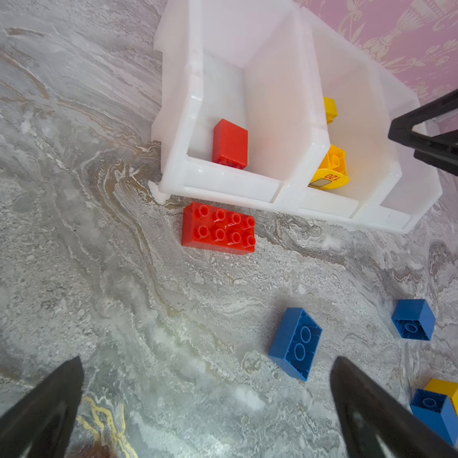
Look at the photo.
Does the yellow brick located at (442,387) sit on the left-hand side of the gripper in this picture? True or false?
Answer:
false
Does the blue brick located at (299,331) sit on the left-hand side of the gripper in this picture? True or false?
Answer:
false
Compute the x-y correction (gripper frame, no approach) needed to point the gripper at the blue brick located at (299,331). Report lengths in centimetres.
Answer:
right: 8.6 cm, then down: 9.7 cm
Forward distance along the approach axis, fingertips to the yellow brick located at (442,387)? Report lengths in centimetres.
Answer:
15.0 cm
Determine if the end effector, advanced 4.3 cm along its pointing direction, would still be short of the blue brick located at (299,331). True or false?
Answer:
true
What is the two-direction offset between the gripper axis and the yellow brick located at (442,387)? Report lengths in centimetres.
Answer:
right: 31.6 cm, then down: 24.6 cm
